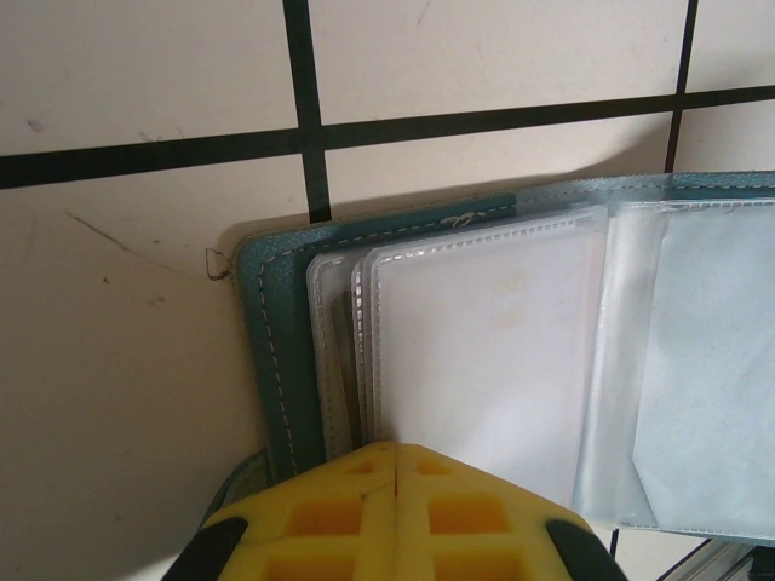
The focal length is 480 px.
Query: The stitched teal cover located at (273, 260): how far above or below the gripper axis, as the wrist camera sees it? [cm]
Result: up: 4.3
